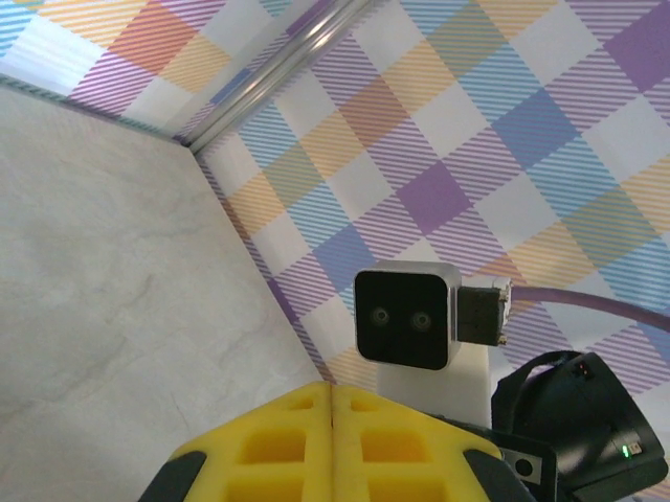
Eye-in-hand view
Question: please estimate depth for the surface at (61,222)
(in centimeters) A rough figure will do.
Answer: 40

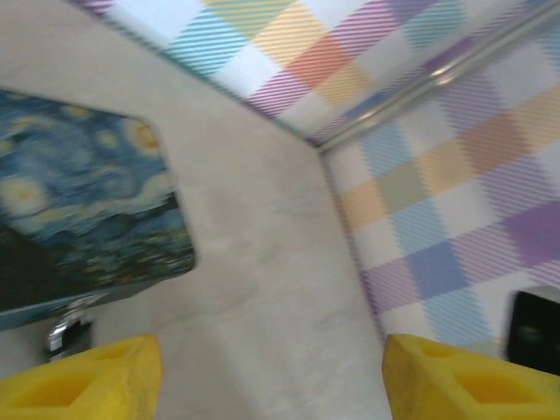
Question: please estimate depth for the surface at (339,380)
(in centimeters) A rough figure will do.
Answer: 50

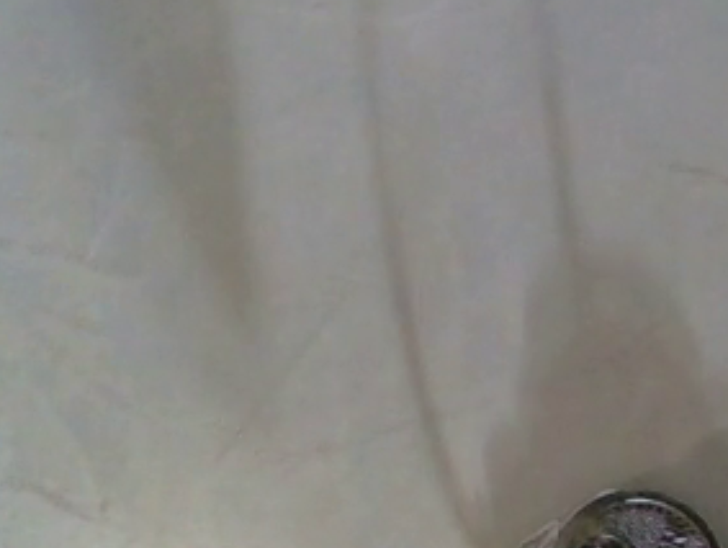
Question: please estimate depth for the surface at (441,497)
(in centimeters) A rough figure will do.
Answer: 10

